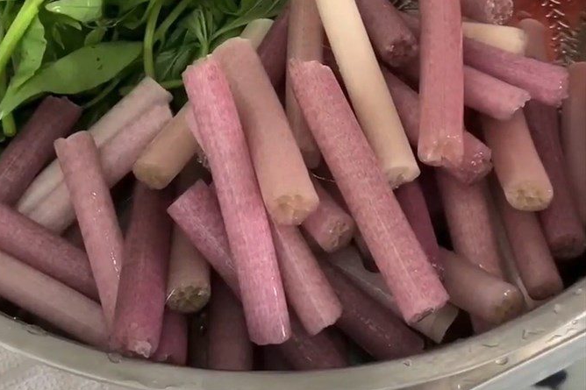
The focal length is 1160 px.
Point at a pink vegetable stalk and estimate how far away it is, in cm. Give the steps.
Position in the image: (239, 202)
Edge pixels: (202, 60), (275, 342)
Span in the image = √((275 - 202)² + (342 - 60)²) = 291 px
Actual span ≈ 9.3 cm
Distance from the camera = focal length × actual span / span in the image = 1160 × 9.3 / 291 = 37.1 cm
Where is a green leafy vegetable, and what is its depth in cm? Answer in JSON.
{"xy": [74, 73], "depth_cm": 41.6}
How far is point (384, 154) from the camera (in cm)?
38.4
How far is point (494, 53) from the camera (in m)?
0.409
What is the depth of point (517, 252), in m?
0.391
